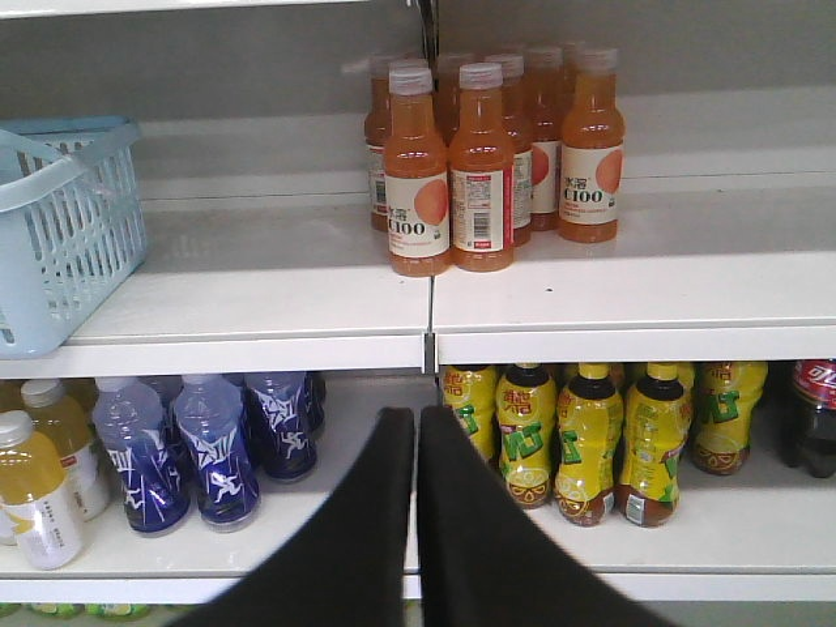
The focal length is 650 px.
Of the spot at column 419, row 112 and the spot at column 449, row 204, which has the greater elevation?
the spot at column 419, row 112
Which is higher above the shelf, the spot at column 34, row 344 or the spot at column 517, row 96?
the spot at column 517, row 96
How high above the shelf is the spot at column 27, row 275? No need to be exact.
approx. 3 in
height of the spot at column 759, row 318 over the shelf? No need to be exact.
approx. 0 in
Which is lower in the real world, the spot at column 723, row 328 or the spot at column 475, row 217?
the spot at column 723, row 328
